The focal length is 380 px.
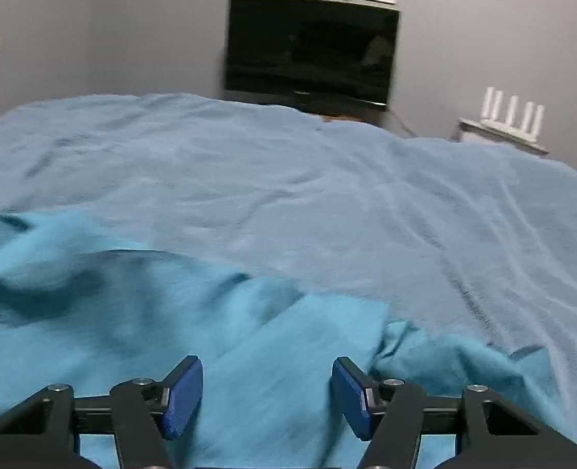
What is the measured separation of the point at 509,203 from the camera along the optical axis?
0.522 meters

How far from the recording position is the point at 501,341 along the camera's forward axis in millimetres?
250

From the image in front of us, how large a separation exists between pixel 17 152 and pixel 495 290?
737 mm

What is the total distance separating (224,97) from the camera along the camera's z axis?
197.1cm

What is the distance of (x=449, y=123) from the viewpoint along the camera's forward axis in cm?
167.7

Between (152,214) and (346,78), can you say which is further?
(346,78)

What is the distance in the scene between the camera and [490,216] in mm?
491

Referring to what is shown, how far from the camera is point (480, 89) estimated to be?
5.163 ft

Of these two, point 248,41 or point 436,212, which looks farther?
point 248,41

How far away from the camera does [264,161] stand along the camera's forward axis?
62.1 centimetres

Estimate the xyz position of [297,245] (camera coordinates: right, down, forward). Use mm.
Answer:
(8, 10, 363)

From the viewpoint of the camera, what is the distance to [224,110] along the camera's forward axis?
894 millimetres

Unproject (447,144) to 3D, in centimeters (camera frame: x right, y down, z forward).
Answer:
(32.9, -19.0, 73.9)

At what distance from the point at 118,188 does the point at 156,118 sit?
0.391 m

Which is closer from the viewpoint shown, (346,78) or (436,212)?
(436,212)

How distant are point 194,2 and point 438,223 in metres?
2.006

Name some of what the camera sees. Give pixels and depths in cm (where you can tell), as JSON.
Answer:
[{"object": "bed cover", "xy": [368, 203]}, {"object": "teal garment", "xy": [111, 326]}, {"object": "white router", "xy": [507, 121], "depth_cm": 157.6}, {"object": "dark TV", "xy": [312, 51], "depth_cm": 160.5}]

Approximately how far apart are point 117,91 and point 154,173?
2.022 metres
